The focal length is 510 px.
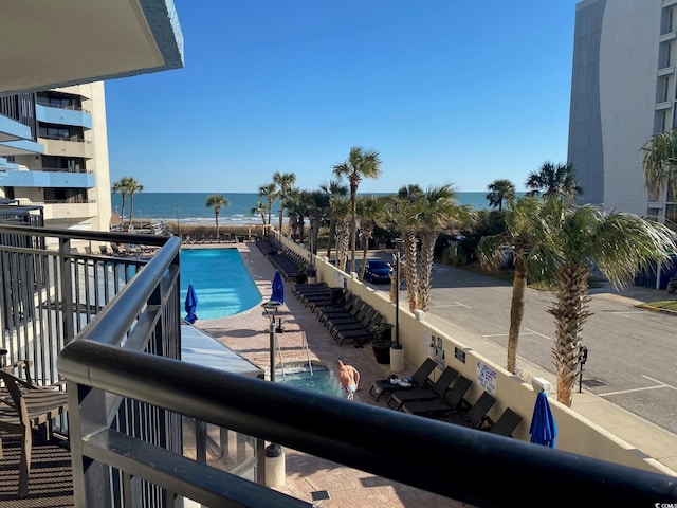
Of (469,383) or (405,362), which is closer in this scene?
(469,383)

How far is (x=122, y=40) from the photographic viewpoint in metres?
2.84

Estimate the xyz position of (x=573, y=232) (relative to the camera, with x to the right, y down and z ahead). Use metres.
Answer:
(4.82, -0.44, 10.52)

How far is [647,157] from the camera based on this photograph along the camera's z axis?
21.4 m

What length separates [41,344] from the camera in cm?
438

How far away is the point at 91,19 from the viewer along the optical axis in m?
2.53

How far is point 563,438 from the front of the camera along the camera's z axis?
30.6 ft

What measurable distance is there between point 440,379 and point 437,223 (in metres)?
7.33

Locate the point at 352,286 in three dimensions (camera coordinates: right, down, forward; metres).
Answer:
(0.63, 1.41, 22.50)

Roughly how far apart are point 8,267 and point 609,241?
32.6 feet

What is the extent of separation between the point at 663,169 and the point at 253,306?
18.9 m

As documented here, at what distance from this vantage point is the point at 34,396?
381 cm

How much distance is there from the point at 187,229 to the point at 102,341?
216ft

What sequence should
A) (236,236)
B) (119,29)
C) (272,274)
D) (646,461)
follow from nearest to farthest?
1. (119,29)
2. (646,461)
3. (272,274)
4. (236,236)

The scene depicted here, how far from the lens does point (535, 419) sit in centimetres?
873

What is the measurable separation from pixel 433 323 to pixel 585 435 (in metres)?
12.4

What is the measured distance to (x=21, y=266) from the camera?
461 centimetres

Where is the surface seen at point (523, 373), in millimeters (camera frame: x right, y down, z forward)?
(5388, 3474, 14977)

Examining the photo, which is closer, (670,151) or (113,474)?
(113,474)

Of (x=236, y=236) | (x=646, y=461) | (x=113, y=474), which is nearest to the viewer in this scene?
(x=113, y=474)

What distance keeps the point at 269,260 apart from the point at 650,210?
91.5 ft

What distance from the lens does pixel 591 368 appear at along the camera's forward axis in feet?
51.7

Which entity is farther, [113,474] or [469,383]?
[469,383]
